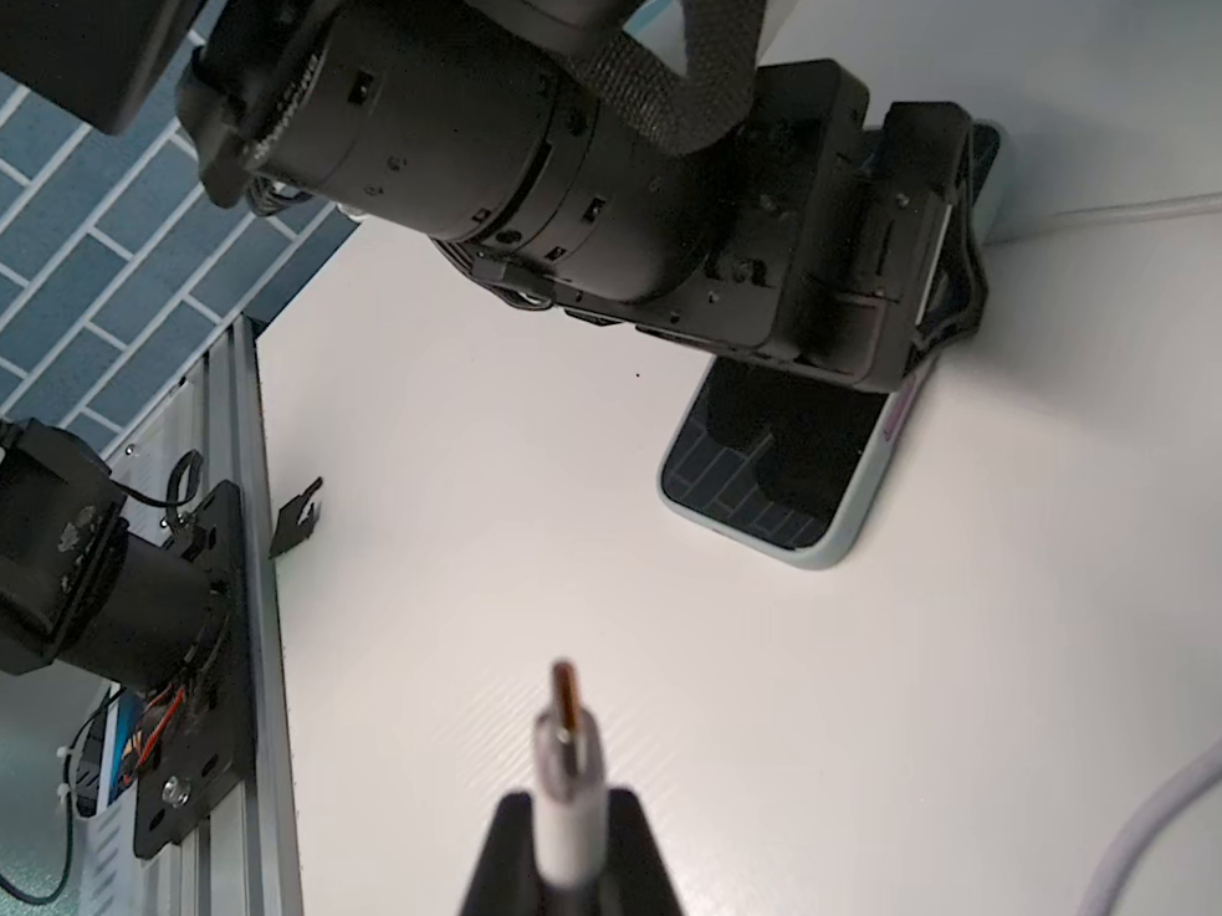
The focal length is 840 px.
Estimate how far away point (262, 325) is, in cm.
67.8
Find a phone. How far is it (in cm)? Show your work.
Position in the image: (780, 455)
Opposite edges: (699, 385), (887, 469)
Size in pixels = √((887 - 699)² + (469 - 385)²) = 206 px
Physical size ≈ 6.9 cm
Distance from the camera = focal length × physical size / size in pixels = 840 × 6.9 / 206 = 28.1 cm
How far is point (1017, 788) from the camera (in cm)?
18.7
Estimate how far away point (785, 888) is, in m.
0.206
